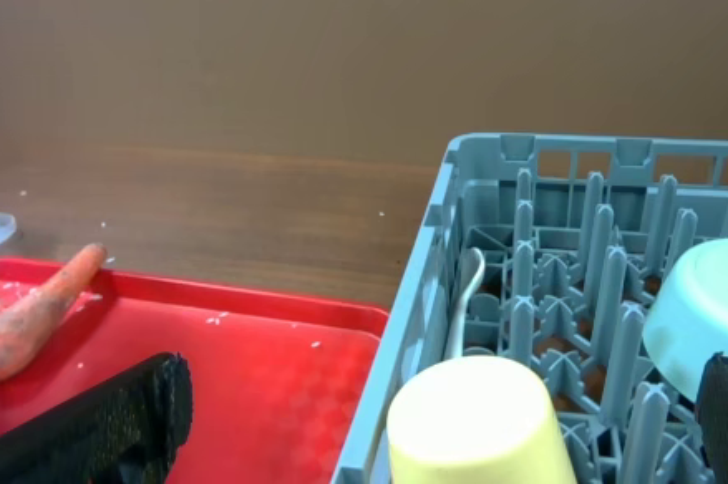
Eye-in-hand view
My fingers need to get to the cup at (x=471, y=425). Left or right, up or down, forward or back, by how much each, in cm? A rough figure will do. Positive means right and down and forward.
[+1, +7, +5]

